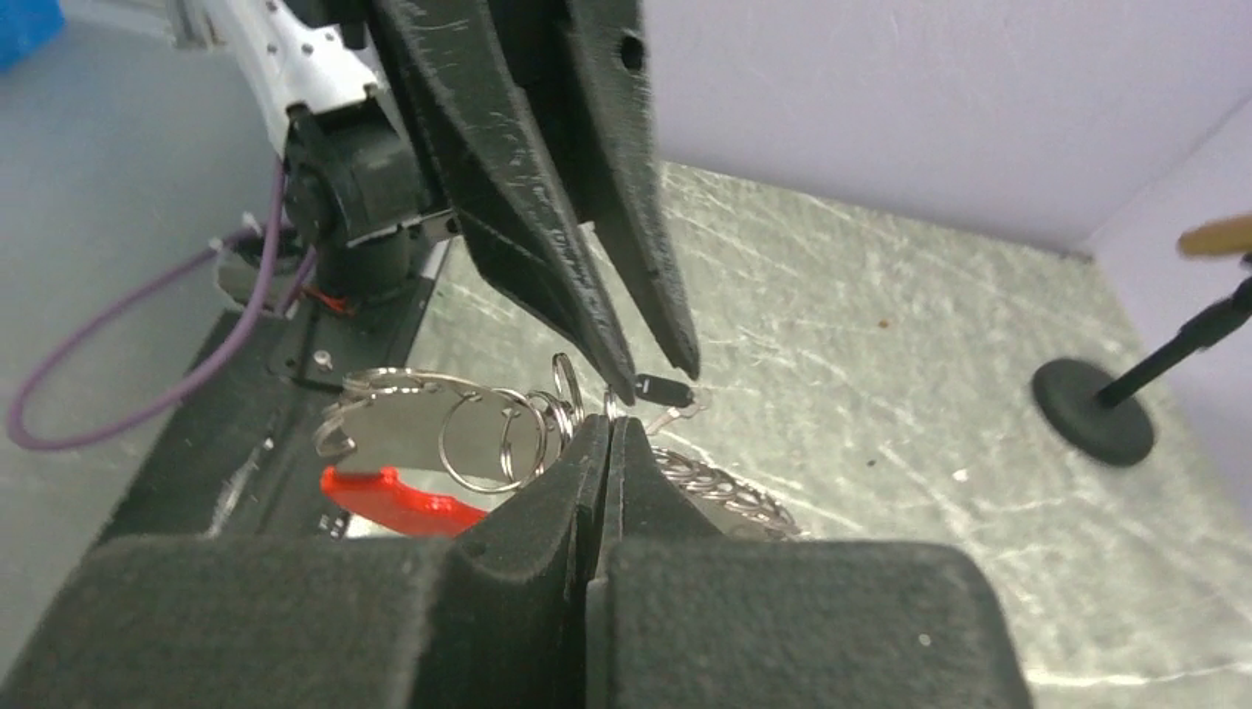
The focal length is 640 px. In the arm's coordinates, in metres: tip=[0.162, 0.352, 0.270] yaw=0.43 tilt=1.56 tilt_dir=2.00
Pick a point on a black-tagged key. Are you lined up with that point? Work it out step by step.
Black-tagged key: at (659, 390)
Where the gripper would land if lowered straight down: (524, 683)
Error right in the image ≈ 0.077 m
Error up in the image ≈ 0.207 m
Image right, in the arm's axes = (cos(yaw), sin(yaw)) = (cos(0.43), sin(0.43)) = (0.909, 0.417)
Image up, in the arm's axes = (-sin(yaw), cos(yaw)) = (-0.417, 0.909)
Move = error right × image right + error up × image up = 0.077 × (0.909, 0.417) + 0.207 × (-0.417, 0.909) = (-0.016, 0.220) m
Goal = tip + move = (0.162, 0.352) + (-0.016, 0.220) = (0.146, 0.572) m
Distance to move = √((-0.016)² + 0.220²) = 0.221 m
Lined up (within 0.02 m)? 0.221 ≥ 0.02, so no
